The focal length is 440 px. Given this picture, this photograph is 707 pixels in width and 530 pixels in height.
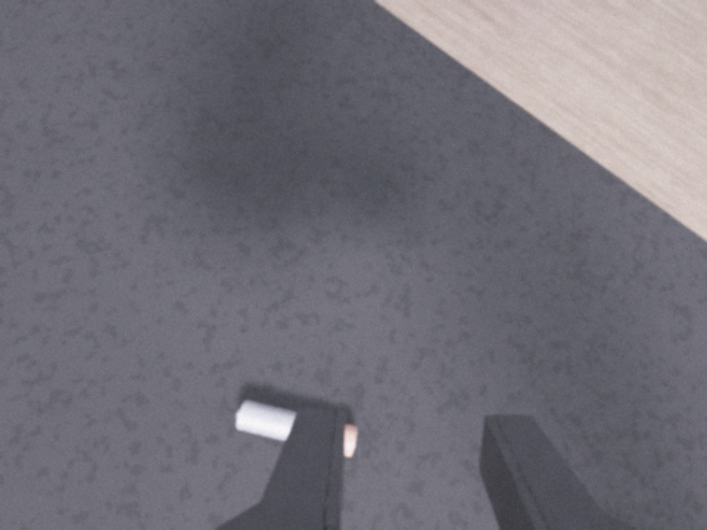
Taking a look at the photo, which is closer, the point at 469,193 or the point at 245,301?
the point at 245,301

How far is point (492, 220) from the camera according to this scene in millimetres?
215

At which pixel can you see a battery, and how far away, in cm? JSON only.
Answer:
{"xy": [277, 423], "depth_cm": 16.1}

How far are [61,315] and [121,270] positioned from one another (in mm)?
29

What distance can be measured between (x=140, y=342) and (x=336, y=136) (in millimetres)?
134

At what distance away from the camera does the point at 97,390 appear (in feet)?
0.560

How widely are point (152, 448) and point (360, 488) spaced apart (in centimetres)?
7.9

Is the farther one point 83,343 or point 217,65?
point 217,65

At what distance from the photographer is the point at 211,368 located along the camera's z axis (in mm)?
177

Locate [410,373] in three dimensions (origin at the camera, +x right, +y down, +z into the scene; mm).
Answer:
(24, 45, 182)

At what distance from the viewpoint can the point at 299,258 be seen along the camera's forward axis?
0.653 ft

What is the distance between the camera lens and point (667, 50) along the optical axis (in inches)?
60.76

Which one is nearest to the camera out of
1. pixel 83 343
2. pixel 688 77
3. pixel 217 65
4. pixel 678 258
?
pixel 83 343

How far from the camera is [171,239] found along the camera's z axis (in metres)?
0.198

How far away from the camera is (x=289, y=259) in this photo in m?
0.198

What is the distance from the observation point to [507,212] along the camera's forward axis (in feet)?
0.712

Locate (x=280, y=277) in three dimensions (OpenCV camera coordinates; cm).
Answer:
(-3.2, 0.6, 19.5)

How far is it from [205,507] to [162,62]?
0.218 meters
